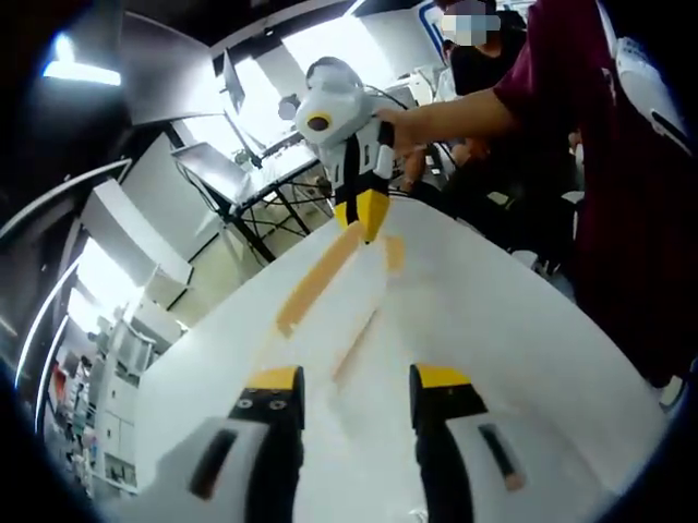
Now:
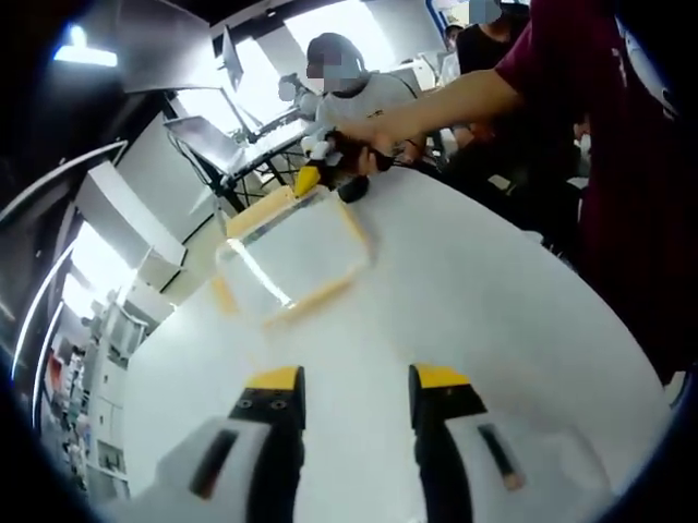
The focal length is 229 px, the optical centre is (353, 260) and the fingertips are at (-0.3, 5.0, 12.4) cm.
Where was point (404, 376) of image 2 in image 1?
[405, 377]
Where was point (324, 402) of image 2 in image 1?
[329, 409]
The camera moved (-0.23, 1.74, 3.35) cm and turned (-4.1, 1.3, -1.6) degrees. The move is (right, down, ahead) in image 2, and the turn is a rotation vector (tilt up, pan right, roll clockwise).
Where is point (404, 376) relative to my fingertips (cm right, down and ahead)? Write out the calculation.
Same point in image 1: (405, 377)
Lens distortion: too large to triangulate
Depth by eye ≈ 19.8 cm
Right of the camera ≈ 5.0 cm
Down from the camera ≈ 11.3 cm
From the fingertips = (right, down, depth) - fingertips = (5.0, 11.3, 19.8) - (-0.3, 5.0, 12.4) = (5.3, 6.3, 7.4) cm
Between the fingers? no
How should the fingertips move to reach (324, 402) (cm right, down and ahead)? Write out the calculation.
Same point in image 1: (329, 409)
Lens distortion: too large to triangulate
Depth by eye ≈ 21.0 cm
Right of the camera ≈ -3.1 cm
Down from the camera ≈ 15.3 cm
From the fingertips = (right, down, depth) - fingertips = (-3.1, 15.3, 21.0) - (-0.3, 5.0, 12.4) = (-2.8, 10.3, 8.6) cm
Between the fingers? no
